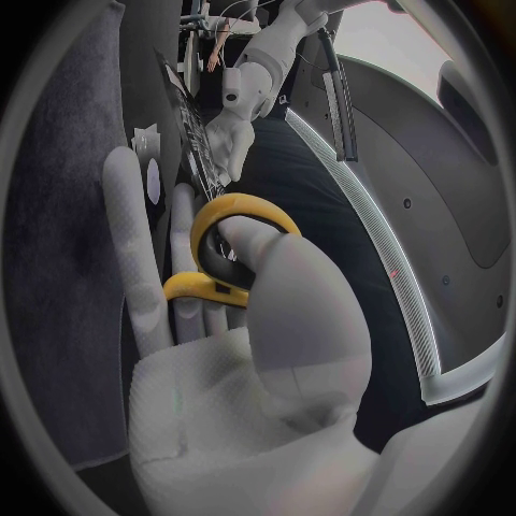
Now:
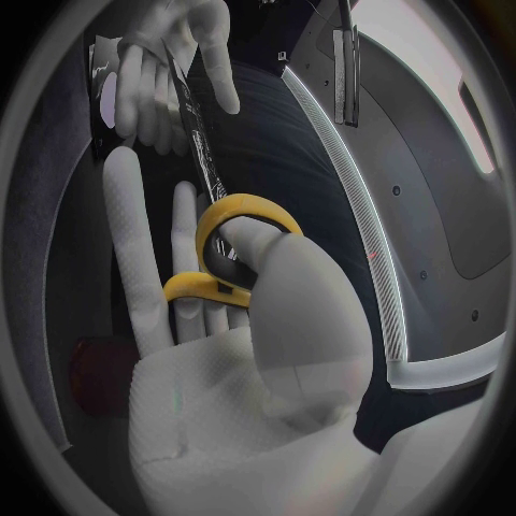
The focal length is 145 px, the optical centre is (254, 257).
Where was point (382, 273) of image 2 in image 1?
[405, 290]
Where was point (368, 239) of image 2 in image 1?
[387, 258]
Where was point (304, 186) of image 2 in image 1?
[319, 222]
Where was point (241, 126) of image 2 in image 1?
[254, 176]
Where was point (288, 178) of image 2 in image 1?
[303, 218]
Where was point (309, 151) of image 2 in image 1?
[319, 186]
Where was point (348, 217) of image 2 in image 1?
[365, 242]
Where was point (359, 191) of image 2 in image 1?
[372, 214]
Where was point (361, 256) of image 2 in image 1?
[383, 277]
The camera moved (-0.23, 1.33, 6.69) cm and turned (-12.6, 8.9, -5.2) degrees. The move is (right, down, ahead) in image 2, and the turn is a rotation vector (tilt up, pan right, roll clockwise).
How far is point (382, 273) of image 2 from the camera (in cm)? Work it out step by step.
Match in image 1: (405, 290)
Lens distortion: too large to triangulate
Depth by eye: about 100.6 cm
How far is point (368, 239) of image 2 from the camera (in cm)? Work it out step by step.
Match in image 1: (387, 258)
Lens distortion: too large to triangulate
Depth by eye: about 114.5 cm
